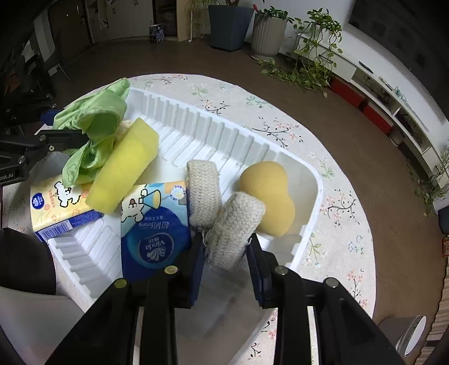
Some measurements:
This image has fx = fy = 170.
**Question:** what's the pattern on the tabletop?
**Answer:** little flowers and leafy sprigs

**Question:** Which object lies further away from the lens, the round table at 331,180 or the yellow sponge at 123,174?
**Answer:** round table

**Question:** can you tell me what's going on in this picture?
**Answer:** black robot grippers are reaching into a white tray that holds a few small household items, like boxes, a sponge and some knitted fabric.

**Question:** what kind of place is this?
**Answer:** it looks like an indoor room with a brown floor, some potted plants and a low white shelf unit.

